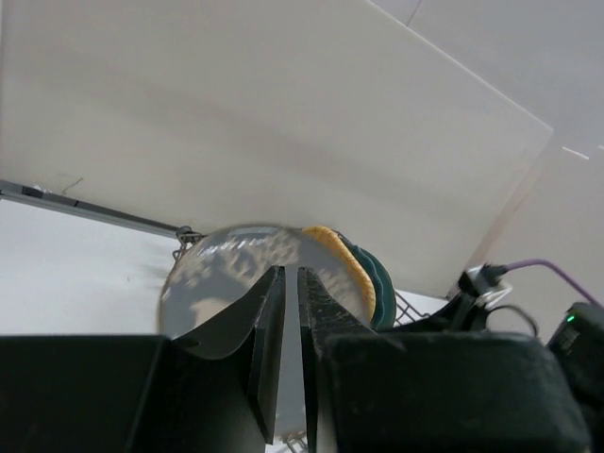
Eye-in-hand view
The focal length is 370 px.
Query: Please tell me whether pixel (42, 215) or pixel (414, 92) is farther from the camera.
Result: Seen from the camera, of pixel (42, 215) and pixel (414, 92) the further one is pixel (414, 92).
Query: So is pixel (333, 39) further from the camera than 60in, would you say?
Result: No
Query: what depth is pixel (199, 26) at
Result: In camera coordinates, pixel (199, 26) has a depth of 24.4in.
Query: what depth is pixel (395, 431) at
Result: The camera sees pixel (395, 431) at a depth of 1.1in.
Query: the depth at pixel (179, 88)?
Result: The camera sees pixel (179, 88) at a depth of 26.0in.
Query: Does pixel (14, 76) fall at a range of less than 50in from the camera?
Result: Yes
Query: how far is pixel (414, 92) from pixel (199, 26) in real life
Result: The estimated distance from pixel (414, 92) to pixel (199, 26) is 17.5in.
